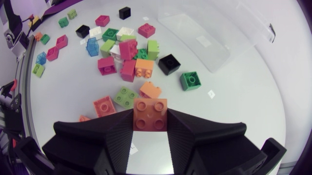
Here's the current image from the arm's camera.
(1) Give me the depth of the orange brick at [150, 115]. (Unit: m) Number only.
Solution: 0.097
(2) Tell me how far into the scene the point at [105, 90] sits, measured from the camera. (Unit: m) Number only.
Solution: 0.199
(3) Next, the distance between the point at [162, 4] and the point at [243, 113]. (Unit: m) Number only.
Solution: 0.354
